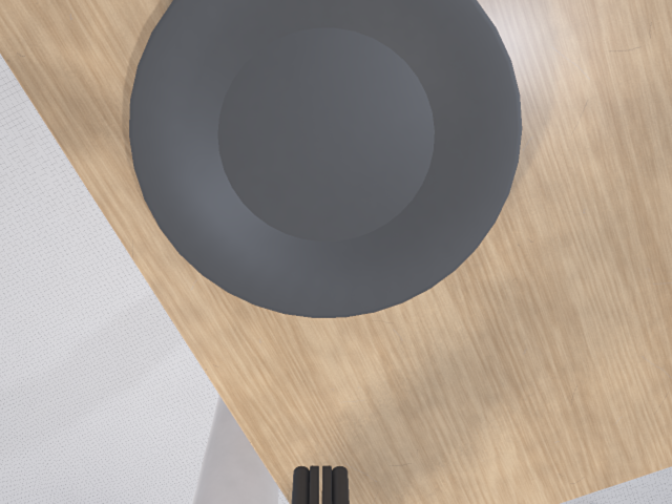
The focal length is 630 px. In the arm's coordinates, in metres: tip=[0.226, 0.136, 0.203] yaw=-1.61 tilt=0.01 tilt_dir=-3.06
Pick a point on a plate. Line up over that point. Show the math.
Plate: at (326, 145)
Where the gripper would land: (322, 141)
Offset right in the image ≈ 0.003 m
Offset up in the image ≈ -0.002 m
Image right, in the arm's axes = (cos(yaw), sin(yaw)) = (cos(-1.61), sin(-1.61)) = (-0.039, -0.999)
Image up, in the arm's axes = (-sin(yaw), cos(yaw)) = (0.999, -0.039)
Move = offset right * image right + offset up * image up = 0.003 * (-0.039, -0.999) + (-0.002) * (0.999, -0.039) = (-0.002, -0.003) m
New position = tip + move = (0.226, 0.136) + (-0.002, -0.003) = (0.224, 0.133) m
Length of the move = sqrt((-0.002)^2 + (-0.003)^2) = 0.004 m
Already lined up (within 0.02 m)? 0.004 < 0.02, so yes
